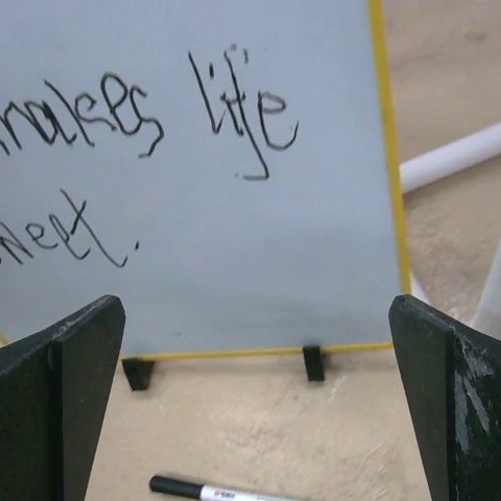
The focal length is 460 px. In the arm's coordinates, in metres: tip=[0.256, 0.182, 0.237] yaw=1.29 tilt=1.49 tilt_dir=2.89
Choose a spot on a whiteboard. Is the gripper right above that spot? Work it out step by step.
Whiteboard: pixel (46, 133)
Going straight down, the gripper lands at: (352, 481)
Gap right in the image ~ -0.123 m
Gap up in the image ~ 0.146 m
Image right, in the arm's axes = (cos(yaw), sin(yaw)) = (cos(1.29), sin(1.29)) = (0.277, 0.961)
Image up, in the arm's axes = (-sin(yaw), cos(yaw)) = (-0.961, 0.277)
Move = gap right * image right + gap up * image up = -0.123 * (0.277, 0.961) + 0.146 * (-0.961, 0.277) = (-0.174, -0.078) m
Goal = tip + move = (0.256, 0.182) + (-0.174, -0.078) = (0.082, 0.104) m
Length of the move = sqrt((-0.174)**2 + (-0.078)**2) = 0.191 m
Lined up (within 0.02 m)? 0.191 >= 0.02, so no
